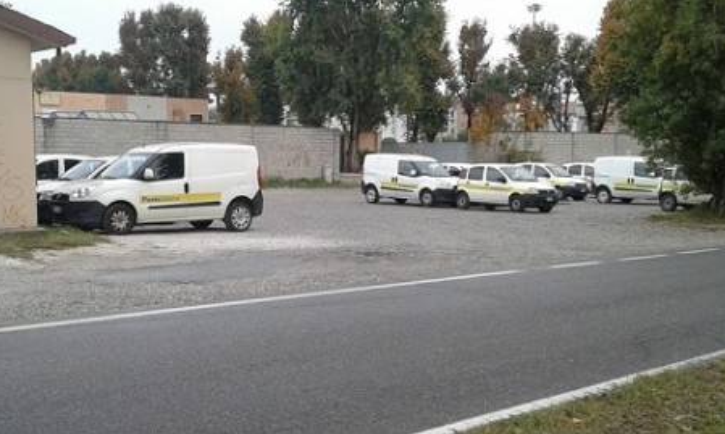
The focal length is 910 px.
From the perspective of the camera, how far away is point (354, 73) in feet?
160

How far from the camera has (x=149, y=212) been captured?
61.5 feet

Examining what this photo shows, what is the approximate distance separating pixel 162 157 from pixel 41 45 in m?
3.30

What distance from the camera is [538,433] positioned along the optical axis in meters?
5.22

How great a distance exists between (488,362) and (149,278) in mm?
6040

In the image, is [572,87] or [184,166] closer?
[184,166]

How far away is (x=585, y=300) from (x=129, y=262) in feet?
22.8

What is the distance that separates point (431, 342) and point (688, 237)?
1456 cm

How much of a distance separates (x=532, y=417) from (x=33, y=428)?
9.81ft

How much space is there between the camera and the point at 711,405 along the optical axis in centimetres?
589

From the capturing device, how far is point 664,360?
24.9 feet

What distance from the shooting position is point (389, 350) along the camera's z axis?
7630 millimetres

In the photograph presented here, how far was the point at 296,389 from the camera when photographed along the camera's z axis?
6249 mm

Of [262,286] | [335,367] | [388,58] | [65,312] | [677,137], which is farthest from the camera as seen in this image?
[388,58]

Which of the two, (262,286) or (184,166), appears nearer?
(262,286)

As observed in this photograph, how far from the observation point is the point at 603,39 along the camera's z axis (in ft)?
198

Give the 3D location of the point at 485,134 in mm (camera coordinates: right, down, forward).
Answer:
(7175, -4815, 54027)

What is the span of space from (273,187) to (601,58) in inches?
1086

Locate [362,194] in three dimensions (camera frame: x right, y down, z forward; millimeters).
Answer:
(-7, -925, 37510)

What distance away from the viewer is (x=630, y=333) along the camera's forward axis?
28.6 ft

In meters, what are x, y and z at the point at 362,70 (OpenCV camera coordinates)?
(-0.01, -7.78, 48.67)

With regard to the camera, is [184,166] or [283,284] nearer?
[283,284]

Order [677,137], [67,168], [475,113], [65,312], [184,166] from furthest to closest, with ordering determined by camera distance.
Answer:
1. [475,113]
2. [677,137]
3. [67,168]
4. [184,166]
5. [65,312]
